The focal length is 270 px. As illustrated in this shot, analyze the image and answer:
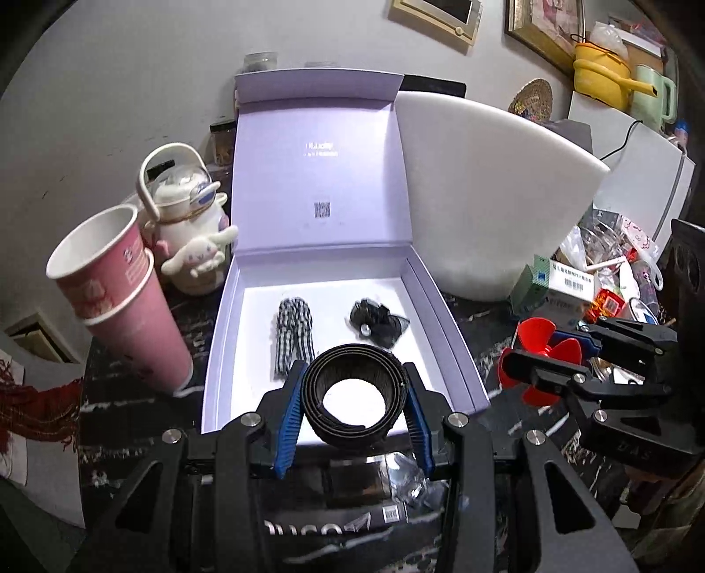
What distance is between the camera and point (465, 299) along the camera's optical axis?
1.156 ft

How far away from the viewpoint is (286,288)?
1.114 feet

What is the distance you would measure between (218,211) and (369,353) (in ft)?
0.885

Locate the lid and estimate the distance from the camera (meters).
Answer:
(320, 176), 0.310 meters

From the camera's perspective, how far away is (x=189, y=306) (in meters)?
0.313

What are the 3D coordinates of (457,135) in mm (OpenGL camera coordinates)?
(122, 186, -251)

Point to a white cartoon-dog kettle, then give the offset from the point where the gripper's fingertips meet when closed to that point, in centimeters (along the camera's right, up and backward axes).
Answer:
(187, 225), offset (-17.9, 11.5, -12.0)

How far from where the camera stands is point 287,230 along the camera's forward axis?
0.307m

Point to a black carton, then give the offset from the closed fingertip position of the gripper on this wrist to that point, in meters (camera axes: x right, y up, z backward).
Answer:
(335, 527), offset (-0.011, -0.128, -0.011)

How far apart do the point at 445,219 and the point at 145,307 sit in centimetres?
32.8

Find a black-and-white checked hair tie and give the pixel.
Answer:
(295, 337)

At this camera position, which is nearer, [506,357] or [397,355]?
[506,357]

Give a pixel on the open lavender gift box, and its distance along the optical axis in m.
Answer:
[458, 353], 0.237 m

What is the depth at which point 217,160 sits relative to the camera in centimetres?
40.6

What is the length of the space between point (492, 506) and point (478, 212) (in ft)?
1.020

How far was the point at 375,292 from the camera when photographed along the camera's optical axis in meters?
0.346

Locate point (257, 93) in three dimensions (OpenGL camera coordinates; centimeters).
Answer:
(-12.8, 28.0, -27.5)

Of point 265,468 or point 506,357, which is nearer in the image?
point 265,468

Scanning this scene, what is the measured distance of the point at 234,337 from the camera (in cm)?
26.9

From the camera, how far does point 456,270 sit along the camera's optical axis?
33.5cm

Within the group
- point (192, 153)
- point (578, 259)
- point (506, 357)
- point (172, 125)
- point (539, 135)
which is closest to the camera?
point (506, 357)

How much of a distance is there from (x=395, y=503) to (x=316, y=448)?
0.076 meters

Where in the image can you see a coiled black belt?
[356,397]
